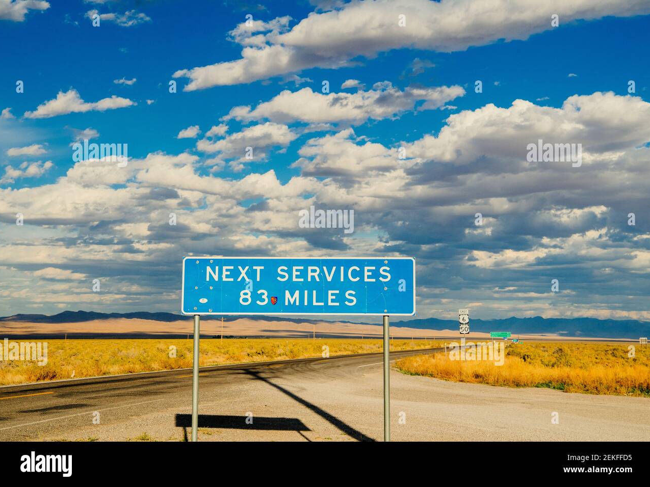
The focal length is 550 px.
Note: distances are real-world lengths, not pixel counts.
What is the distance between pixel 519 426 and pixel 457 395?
22.1ft

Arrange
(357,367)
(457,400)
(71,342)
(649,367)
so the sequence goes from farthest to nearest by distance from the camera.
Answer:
1. (71,342)
2. (357,367)
3. (649,367)
4. (457,400)

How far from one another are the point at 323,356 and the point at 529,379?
26.6 m

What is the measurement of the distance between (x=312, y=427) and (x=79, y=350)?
46846mm

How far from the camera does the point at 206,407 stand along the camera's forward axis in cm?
1400

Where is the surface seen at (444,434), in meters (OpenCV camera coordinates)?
(2.35, 3.75, 10.85)

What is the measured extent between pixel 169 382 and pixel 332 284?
14.3 meters

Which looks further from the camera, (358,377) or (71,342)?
(71,342)

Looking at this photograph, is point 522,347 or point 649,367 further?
point 522,347

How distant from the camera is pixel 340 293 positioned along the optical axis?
8.42 meters

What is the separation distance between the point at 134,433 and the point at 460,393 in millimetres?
12051

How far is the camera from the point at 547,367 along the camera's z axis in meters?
27.8

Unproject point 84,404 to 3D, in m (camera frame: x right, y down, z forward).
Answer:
(-6.45, 4.34, 14.87)

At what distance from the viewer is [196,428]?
816 centimetres

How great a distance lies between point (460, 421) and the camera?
12.6 m

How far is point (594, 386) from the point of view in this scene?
19.1 m

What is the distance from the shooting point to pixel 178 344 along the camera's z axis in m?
58.4

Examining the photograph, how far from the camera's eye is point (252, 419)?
12393 mm

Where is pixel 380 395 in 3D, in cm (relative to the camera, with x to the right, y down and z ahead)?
(183, 500, 1817)

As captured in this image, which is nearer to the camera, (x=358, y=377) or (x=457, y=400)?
(x=457, y=400)

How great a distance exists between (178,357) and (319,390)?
55.9 feet

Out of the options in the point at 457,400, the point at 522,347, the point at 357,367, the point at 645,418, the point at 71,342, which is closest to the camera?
the point at 645,418
